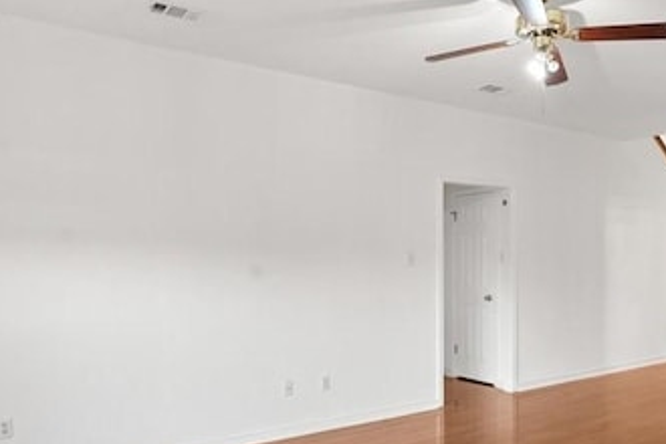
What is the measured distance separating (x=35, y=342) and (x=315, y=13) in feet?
8.17

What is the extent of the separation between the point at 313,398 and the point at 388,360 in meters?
0.75

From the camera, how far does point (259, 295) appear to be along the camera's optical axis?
187 inches

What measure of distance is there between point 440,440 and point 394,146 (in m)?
2.44

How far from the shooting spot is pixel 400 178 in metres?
5.45

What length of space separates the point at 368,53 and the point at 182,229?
1705mm

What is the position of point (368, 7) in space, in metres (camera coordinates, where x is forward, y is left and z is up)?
(3.60, -0.21, 1.16)

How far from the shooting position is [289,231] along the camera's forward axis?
4908 mm

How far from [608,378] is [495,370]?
1373mm

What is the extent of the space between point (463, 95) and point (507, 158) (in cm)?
102

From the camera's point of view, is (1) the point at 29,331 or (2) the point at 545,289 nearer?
(1) the point at 29,331

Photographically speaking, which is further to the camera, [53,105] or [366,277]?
[366,277]

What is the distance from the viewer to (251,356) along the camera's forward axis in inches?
184

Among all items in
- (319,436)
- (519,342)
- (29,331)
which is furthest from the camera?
(519,342)

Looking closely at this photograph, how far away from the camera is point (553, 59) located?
3233 mm

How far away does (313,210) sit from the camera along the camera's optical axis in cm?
502

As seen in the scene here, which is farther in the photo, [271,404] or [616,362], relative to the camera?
[616,362]

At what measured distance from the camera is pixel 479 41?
402cm

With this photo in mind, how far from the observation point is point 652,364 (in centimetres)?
705

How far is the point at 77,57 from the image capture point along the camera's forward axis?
168 inches

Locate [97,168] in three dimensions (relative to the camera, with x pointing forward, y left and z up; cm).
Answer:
(429, 140, 31)

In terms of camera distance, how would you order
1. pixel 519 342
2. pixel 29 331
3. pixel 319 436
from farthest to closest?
1. pixel 519 342
2. pixel 319 436
3. pixel 29 331

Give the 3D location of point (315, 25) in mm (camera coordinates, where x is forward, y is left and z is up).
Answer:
(3938, 72, 1145)
